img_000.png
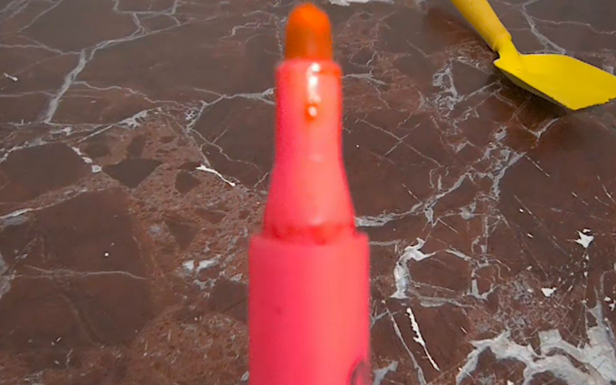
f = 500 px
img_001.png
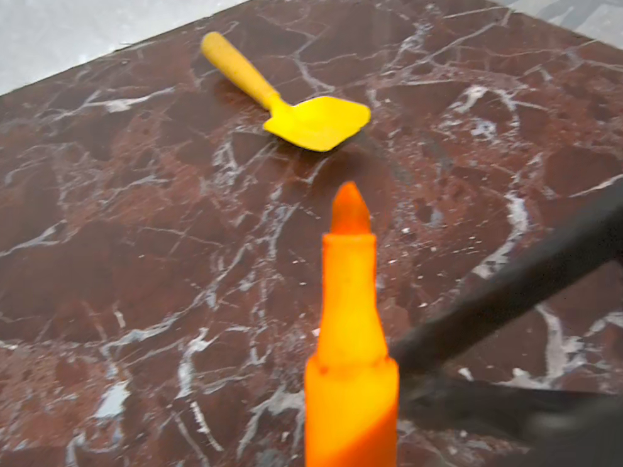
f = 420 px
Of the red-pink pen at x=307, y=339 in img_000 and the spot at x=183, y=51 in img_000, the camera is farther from the spot at x=183, y=51 in img_000.
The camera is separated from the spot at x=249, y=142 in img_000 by 32 centimeters.
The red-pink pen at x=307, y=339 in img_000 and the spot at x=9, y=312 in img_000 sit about 23 centimeters from each other.
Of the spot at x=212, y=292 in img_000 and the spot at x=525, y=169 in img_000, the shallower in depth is the spot at x=212, y=292 in img_000.
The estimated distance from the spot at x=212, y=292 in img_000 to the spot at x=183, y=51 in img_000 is 21 centimeters.
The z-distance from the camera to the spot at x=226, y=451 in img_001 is 21 centimeters.
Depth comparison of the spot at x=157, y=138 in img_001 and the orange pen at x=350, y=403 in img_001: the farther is the spot at x=157, y=138 in img_001.
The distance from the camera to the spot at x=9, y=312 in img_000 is 23 centimeters.
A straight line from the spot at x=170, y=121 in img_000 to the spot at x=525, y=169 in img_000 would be 24 centimeters long.
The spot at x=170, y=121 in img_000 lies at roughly 33 centimeters from the camera.
